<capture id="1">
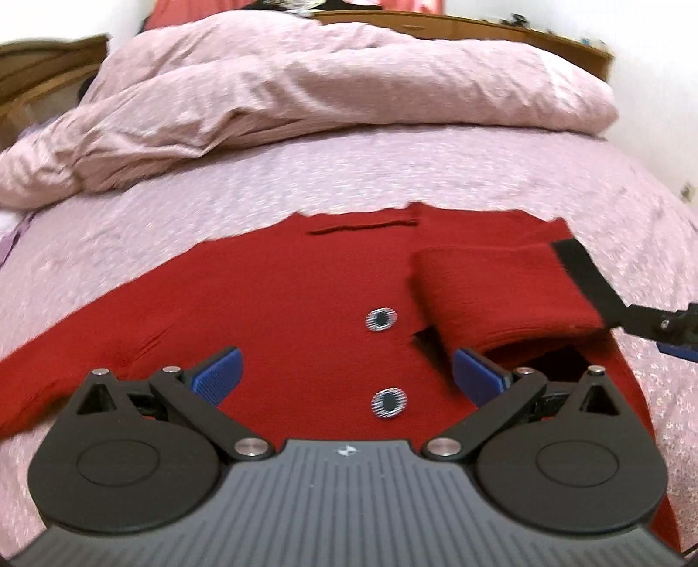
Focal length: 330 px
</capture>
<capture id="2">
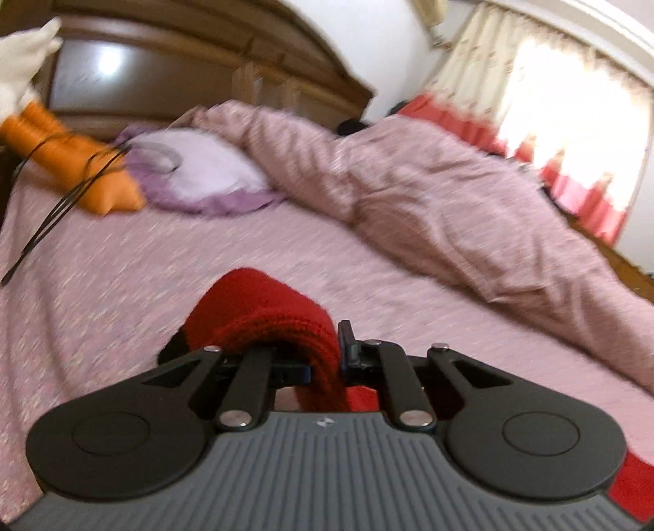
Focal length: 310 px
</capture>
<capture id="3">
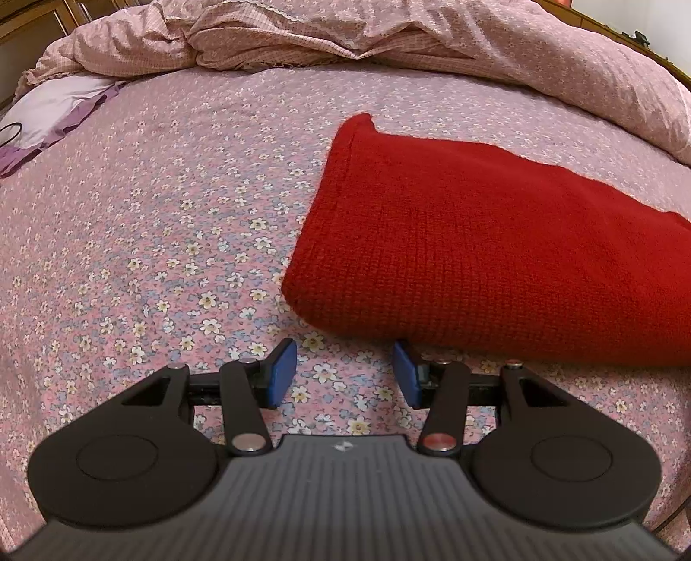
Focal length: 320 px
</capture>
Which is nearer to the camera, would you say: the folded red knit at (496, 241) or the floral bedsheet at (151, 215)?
It's the folded red knit.
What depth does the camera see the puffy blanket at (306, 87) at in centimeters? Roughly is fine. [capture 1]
Close to 53 cm.
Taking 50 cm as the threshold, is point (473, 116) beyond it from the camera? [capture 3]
no
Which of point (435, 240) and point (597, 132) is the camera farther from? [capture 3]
Point (597, 132) lies farther out.
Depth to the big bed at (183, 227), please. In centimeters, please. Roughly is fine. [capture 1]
Its depth is about 41 cm.
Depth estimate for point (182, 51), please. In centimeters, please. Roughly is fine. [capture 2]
Close to 72 cm.
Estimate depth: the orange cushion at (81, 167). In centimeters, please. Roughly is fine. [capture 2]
I'd estimate 33 cm.
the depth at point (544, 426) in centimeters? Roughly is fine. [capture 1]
Maybe 6 cm.
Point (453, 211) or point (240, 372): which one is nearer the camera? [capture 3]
That's point (240, 372).
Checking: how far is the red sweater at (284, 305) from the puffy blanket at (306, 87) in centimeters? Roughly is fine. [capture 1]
That's roughly 44 cm.
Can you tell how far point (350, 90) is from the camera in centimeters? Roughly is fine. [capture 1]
54 cm from the camera.
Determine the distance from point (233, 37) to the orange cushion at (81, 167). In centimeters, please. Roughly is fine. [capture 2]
Around 87 cm, point to point.
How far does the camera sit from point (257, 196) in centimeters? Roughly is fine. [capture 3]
That's 25 cm.
